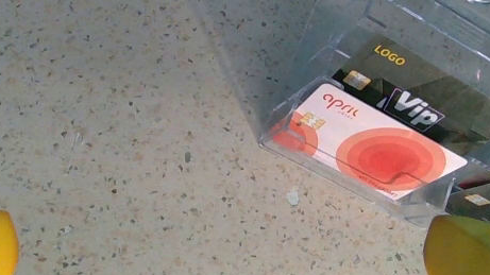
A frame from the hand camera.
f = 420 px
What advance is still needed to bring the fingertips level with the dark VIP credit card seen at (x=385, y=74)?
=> About 4.4 inches along the axis.
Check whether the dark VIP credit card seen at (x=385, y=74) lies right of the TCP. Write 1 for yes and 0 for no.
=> 1
